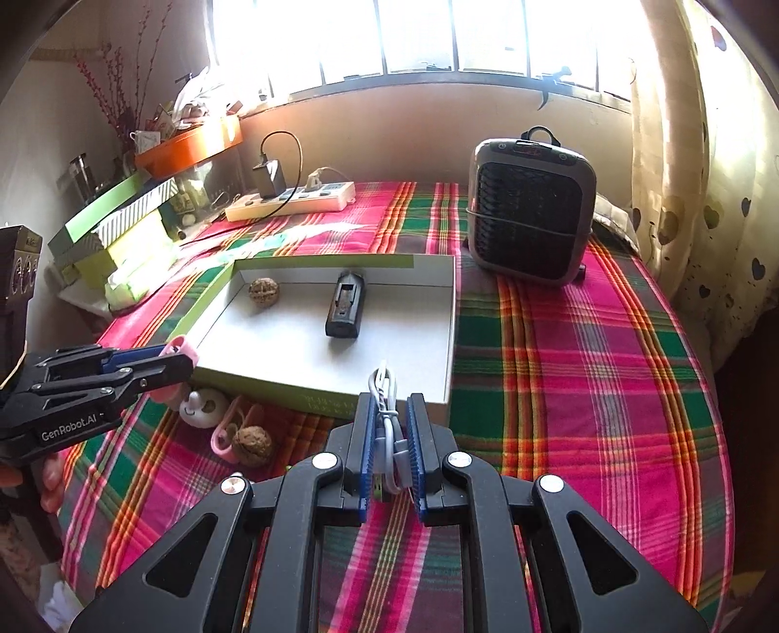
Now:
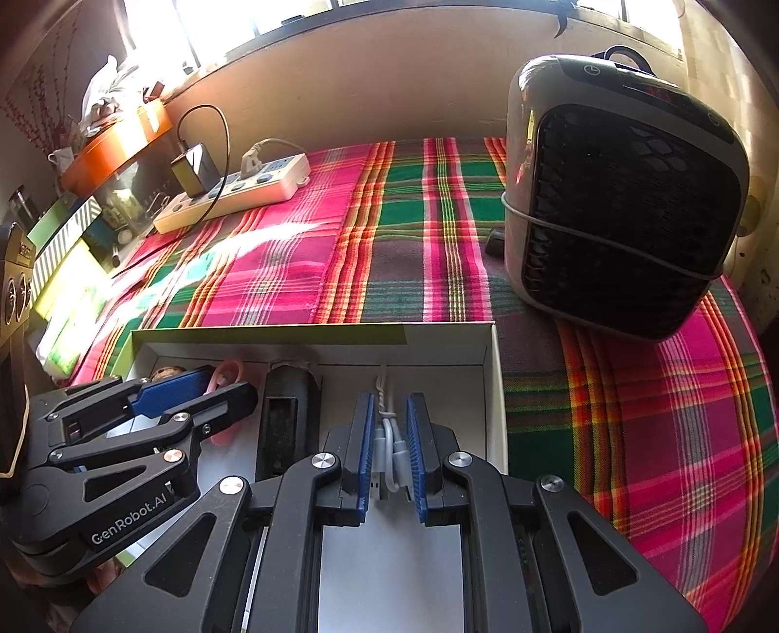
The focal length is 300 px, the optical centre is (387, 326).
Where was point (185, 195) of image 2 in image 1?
[257, 195]
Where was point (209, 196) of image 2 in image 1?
[279, 199]
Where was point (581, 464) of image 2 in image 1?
[505, 332]
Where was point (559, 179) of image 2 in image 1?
[487, 195]
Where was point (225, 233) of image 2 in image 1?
[293, 224]
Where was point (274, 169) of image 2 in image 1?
[332, 189]
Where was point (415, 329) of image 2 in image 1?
[418, 258]
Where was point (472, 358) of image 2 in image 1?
[447, 281]
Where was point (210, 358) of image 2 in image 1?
[292, 281]
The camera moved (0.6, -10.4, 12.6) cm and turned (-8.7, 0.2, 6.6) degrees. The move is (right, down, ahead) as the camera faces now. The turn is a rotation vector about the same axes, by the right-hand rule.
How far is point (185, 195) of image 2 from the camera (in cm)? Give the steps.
Match in image 1: (257, 195)
Lens distortion: too large to triangulate
Estimated depth: about 34.7 cm
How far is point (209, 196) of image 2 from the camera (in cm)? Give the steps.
Match in image 1: (279, 199)
Lens distortion: too large to triangulate
Estimated depth: about 30.1 cm
